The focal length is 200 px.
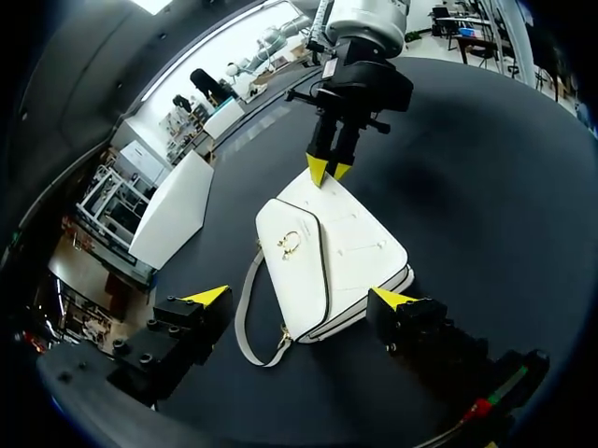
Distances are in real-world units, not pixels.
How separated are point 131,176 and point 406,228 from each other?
15.434 ft

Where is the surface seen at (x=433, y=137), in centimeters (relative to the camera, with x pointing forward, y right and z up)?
(26.0, 23.1, 14.7)

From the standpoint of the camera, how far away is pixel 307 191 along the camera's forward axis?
0.870 ft

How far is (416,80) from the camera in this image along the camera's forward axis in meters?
0.38

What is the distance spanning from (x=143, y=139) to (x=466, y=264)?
5.83 metres

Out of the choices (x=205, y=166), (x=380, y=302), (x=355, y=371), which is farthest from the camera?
(x=205, y=166)

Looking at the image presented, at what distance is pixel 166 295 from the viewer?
0.46 meters

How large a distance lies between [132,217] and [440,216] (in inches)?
160.93

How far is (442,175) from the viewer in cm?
21.9

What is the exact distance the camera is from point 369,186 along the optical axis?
0.933 ft

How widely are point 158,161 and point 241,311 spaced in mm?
5279

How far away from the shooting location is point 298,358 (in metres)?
0.20

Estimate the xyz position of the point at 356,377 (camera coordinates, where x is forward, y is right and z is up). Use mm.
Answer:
(150, 59, -159)

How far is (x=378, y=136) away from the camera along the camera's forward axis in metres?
0.34

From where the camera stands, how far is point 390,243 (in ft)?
0.53

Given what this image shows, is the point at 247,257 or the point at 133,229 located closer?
the point at 247,257

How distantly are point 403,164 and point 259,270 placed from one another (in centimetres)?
28.7

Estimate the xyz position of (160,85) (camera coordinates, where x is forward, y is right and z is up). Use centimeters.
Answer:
(321.9, -359.1, 356.9)

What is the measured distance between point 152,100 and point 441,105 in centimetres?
601.7

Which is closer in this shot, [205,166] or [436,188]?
[436,188]

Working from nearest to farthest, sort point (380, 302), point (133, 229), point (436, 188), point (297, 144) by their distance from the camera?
point (380, 302)
point (436, 188)
point (297, 144)
point (133, 229)

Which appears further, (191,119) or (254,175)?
(191,119)

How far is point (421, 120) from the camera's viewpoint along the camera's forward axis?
11.60 inches
